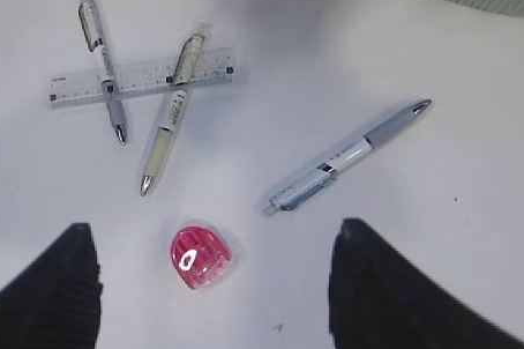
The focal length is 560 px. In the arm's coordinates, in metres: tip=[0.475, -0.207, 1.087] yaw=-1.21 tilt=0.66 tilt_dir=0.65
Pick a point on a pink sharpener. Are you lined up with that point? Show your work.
Pink sharpener: at (200, 259)
Where the gripper would land if lowered vertically: (291, 232)
Gap right in the picture ≈ -0.064 m
Gap up in the picture ≈ -0.019 m
Picture right, in the arm's axes = (cos(yaw), sin(yaw)) = (cos(-1.21), sin(-1.21)) = (0.353, -0.936)
Picture up, in the arm's axes = (-sin(yaw), cos(yaw)) = (0.936, 0.353)
Move = gap right × picture right + gap up × picture up = -0.064 × (0.353, -0.936) + (-0.019) × (0.936, 0.353) = (-0.040, 0.053) m
New position = tip + move = (0.475, -0.207) + (-0.040, 0.053) = (0.435, -0.154) m
Distance to move = √((-0.040)² + 0.053²) = 0.066 m
Lined up (within 0.02 m)? 0.066 ≥ 0.02, so no
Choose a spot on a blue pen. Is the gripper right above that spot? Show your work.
Blue pen: at (346, 157)
Where the gripper would land if lowered vertically: (291, 232)
Gap right in the picture ≈ 0.042 m
Gap up in the picture ≈ 0.052 m
Picture right, in the arm's axes = (cos(yaw), sin(yaw)) = (cos(-1.21), sin(-1.21)) = (0.353, -0.936)
Picture up, in the arm's axes = (-sin(yaw), cos(yaw)) = (0.936, 0.353)
Move = gap right × picture right + gap up × picture up = 0.042 × (0.353, -0.936) + 0.052 × (0.936, 0.353) = (0.063, -0.021) m
New position = tip + move = (0.475, -0.207) + (0.063, -0.021) = (0.538, -0.228) m
Distance to move = √(0.063² + (-0.021)²) = 0.066 m
Lined up (within 0.02 m)? 0.066 ≥ 0.02, so no
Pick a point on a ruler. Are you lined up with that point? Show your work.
Ruler: at (142, 78)
Where the gripper would land if lowered vertically: (291, 232)
Gap right in the picture ≈ -0.118 m
Gap up in the picture ≈ 0.125 m
Picture right, in the arm's axes = (cos(yaw), sin(yaw)) = (cos(-1.21), sin(-1.21)) = (0.353, -0.936)
Picture up, in the arm's axes = (-sin(yaw), cos(yaw)) = (0.936, 0.353)
Move = gap right × picture right + gap up × picture up = -0.118 × (0.353, -0.936) + 0.125 × (0.936, 0.353) = (0.075, 0.155) m
New position = tip + move = (0.475, -0.207) + (0.075, 0.155) = (0.550, -0.052) m
Distance to move = √(0.075² + 0.155²) = 0.172 m
Lined up (within 0.02 m)? 0.172 ≥ 0.02, so no
